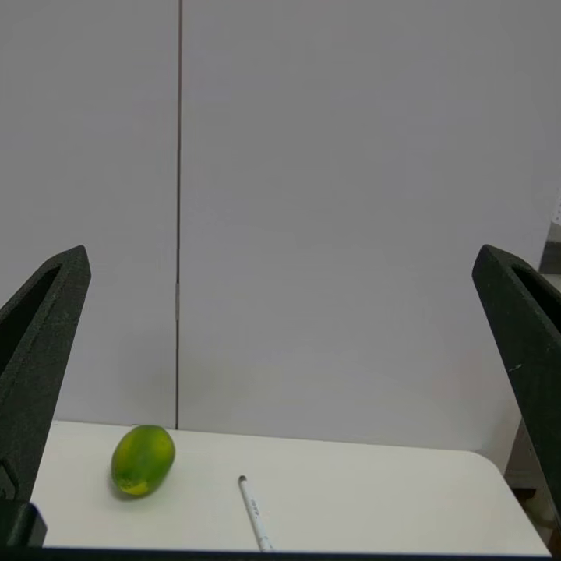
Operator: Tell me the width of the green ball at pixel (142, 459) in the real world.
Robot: Probably around 0.061 m.
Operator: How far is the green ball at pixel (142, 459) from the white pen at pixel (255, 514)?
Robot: 0.132 m or so.
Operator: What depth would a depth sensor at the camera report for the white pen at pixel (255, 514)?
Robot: The depth is 0.534 m.
